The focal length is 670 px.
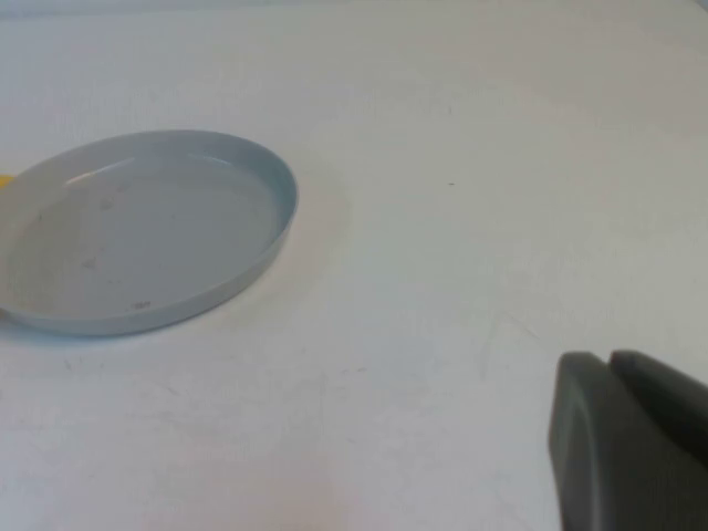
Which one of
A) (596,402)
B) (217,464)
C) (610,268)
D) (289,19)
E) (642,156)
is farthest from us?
(289,19)

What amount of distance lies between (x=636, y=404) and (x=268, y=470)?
0.654 feet

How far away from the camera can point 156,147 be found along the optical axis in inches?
18.01

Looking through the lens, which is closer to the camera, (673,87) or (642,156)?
(642,156)

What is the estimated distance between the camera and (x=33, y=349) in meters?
0.328

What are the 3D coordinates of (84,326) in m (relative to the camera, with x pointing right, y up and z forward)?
(-0.128, -0.022, 0.323)

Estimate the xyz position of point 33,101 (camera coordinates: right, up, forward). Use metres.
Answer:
(-0.255, 0.143, 0.543)

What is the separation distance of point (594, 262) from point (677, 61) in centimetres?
29.4

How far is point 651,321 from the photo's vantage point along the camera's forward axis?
32.7 cm

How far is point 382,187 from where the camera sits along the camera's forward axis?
16.85 inches

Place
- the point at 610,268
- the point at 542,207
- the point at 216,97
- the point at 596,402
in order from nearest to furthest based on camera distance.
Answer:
the point at 596,402
the point at 610,268
the point at 542,207
the point at 216,97

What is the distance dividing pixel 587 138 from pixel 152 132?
11.72 inches

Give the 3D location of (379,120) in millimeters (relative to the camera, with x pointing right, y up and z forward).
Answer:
(21, 119, 500)

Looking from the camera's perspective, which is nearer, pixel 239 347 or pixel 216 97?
pixel 239 347

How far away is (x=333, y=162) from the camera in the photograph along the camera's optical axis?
454 mm

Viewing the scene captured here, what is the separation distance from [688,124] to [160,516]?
0.426 meters

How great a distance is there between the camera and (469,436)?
0.279 meters

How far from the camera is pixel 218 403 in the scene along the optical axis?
0.298m

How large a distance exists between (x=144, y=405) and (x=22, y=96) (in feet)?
1.213

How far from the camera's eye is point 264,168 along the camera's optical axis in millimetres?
433

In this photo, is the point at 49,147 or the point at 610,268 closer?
the point at 610,268

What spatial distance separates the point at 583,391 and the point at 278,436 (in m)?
0.199

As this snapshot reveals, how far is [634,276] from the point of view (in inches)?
13.90
